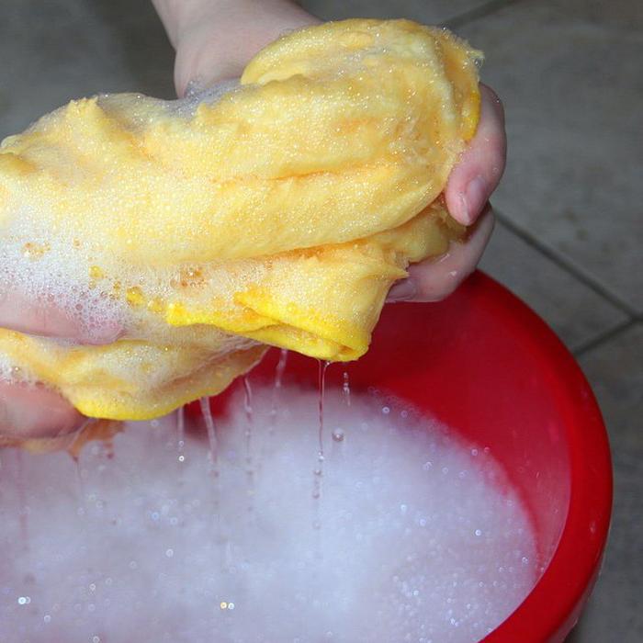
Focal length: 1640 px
Query: So how far away from us is the red plastic bucket at column 507, row 418 in this picture in centimeters? Roughly is fine. Spell it out.
Result: One hundred centimetres
Query: Point column 127, row 101: less than 60 centimetres from camera? Reply YES or NO.
Result: NO
Query: Estimate depth: point column 441, row 263. Give it in centimeters. Roughly is fine. Spell it out.
Result: Ninety centimetres
Query: Taking depth into account, what's the distance between point column 441, row 263 and the red plastic bucket at column 507, row 418 in centimeters? Roughly is fine. Spell it out.
Result: Fifteen centimetres
Query: the depth at point column 125, row 309 in centimeters? Roughly is fine. Spell it out.
Result: Eighty-five centimetres
Query: Say the depth of point column 124, row 393. Give it in centimeters. Roughly is fine. Spell it out.
Result: Ninety-one centimetres
Query: what's the real distance point column 125, row 309 to point column 124, row 393
Give it in centimeters. Roughly is fine. Spell it out.
Result: Seven centimetres
